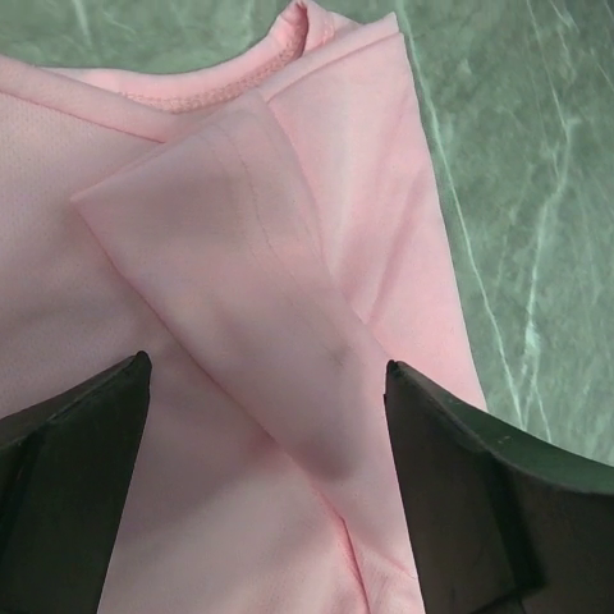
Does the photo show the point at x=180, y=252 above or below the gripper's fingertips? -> above
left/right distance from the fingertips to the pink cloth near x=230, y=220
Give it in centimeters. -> 1.1cm to the left
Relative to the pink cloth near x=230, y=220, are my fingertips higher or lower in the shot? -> lower
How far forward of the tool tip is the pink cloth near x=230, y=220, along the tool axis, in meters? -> ~0.035m
